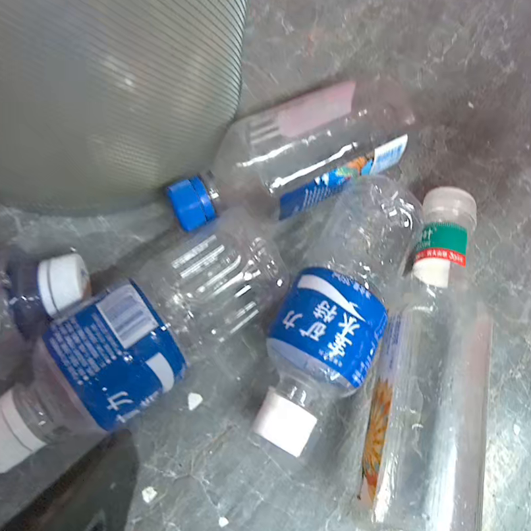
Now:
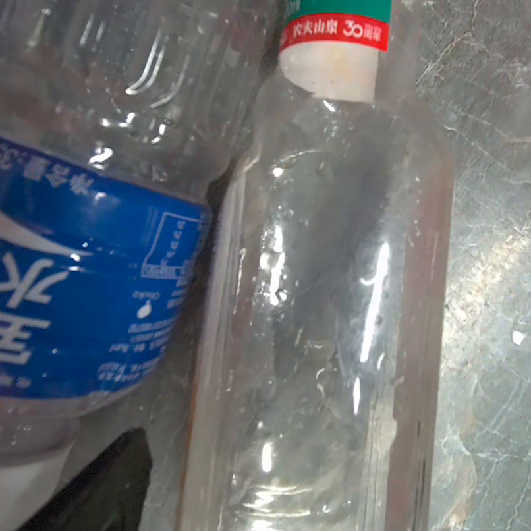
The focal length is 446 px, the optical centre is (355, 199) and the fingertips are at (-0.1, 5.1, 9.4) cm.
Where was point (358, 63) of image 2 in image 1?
[449, 270]
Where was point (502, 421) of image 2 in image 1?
[509, 480]
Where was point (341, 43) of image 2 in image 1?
[447, 261]
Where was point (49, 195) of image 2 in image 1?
[354, 293]
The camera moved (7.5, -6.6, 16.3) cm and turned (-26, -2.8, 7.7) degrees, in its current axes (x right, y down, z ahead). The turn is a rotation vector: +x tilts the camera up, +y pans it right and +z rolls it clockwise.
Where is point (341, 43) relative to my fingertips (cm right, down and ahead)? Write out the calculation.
Same point in image 1: (447, 261)
Lens distortion: small
With the camera's turn undone = (447, 261) rotated by (26, 2.8, -7.7) degrees = (469, 38)
Parallax in x = 469 − 341 = 128 px
Pixels from centre = 469 − 355 = 114 px
Depth = (focal length × move right − pixels from centre × move ahead) ÷ parallax = (446 × 7.5 − 114 × 16.3) ÷ 128 = (3345 − 1858.2) ÷ 128 = 1486.8 ÷ 128 = 11.6 cm
Right of the camera ≈ -0.4 cm
Down from the camera ≈ -3.8 cm
Offset = (right, down, depth) − fingertips = (-0.4, -3.8, 11.6) − (-0.1, 5.1, 9.4) = (-0.3, -8.9, 2.2) cm
Between the fingers? no
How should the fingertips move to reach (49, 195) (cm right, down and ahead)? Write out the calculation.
Same point in image 1: (354, 293)
Lens distortion: small
With the camera's turn undone = (354, 293) rotated by (26, 2.8, -7.7) degrees = (375, 85)
Parallax in x = 375 − 49 = 326 px
Pixels from centre = 375 − 355 = 20 px
Depth = (focal length × move right − pixels from centre × move ahead) ÷ parallax = (446 × 7.5 − 20 × 16.3) ÷ 326 = (3345 − 326) ÷ 326 = 3019 ÷ 326 = 9.3 cm
Right of the camera = (x − centre x) × depth ÷ focal length = (49 − 355) × 9.3 ÷ 446 = -6.4 cm
Down from the camera = (y − centre y) × depth ÷ focal length = (195 − 199) × 9.3 ÷ 446 = -0.1 cm
Offset = (right, down, depth) − fingertips = (-6.4, -0.1, 9.3) − (-0.1, 5.1, 9.4) = (-6.3, -5.2, -0.1) cm
Between the fingers? no
